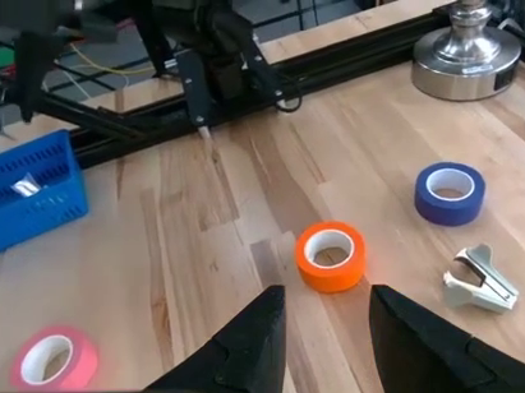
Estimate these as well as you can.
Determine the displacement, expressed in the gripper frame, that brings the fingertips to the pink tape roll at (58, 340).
Left by 0.212 m; down by 0.153 m; forward by 0.196 m
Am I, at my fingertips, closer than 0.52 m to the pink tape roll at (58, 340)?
Yes
